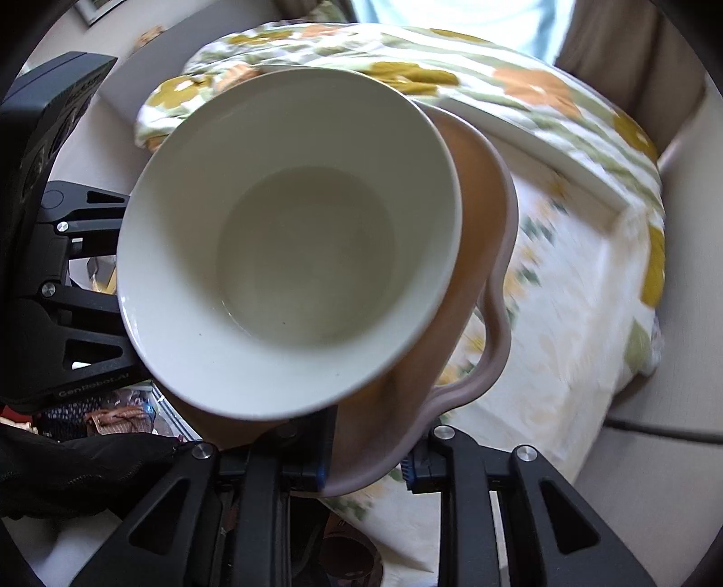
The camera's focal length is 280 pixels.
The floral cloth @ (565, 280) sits 206 mm from the camera.
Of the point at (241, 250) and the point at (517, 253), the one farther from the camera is the point at (517, 253).
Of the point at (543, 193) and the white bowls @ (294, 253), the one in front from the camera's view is the white bowls @ (294, 253).
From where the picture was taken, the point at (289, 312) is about 113 mm away.
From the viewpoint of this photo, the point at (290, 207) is 117 mm away.
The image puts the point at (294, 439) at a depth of 75 mm.
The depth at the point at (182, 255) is 94 mm.
